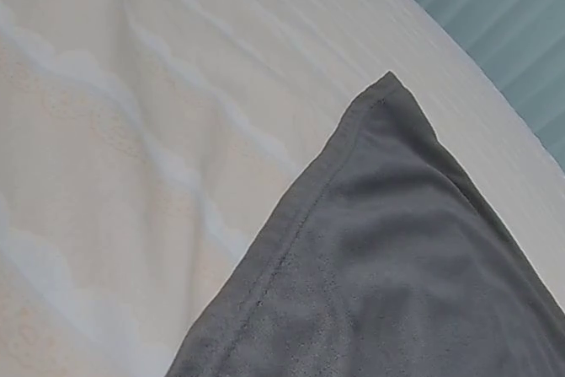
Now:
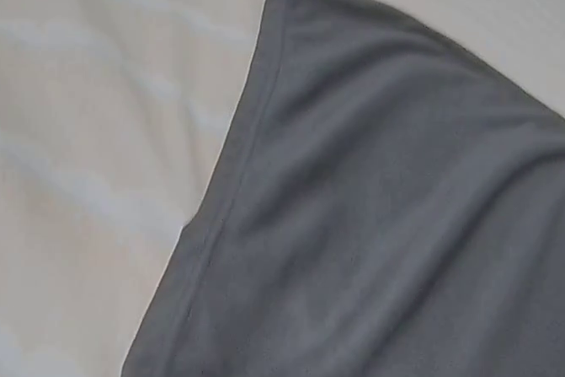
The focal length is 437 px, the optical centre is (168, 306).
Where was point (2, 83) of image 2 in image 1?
out of view
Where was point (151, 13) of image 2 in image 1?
[189, 87]
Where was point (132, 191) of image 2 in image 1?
[99, 292]
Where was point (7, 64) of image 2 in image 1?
[3, 77]
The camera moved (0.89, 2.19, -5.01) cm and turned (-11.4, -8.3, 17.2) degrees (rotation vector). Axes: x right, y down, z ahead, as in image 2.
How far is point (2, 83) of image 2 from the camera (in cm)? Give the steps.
Match in image 1: out of view, so can't triangulate
Estimated depth ~ 19.0 cm
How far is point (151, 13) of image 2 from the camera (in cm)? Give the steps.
Match in image 1: (189, 87)
Lens distortion: too large to triangulate
Estimated depth ~ 23.1 cm
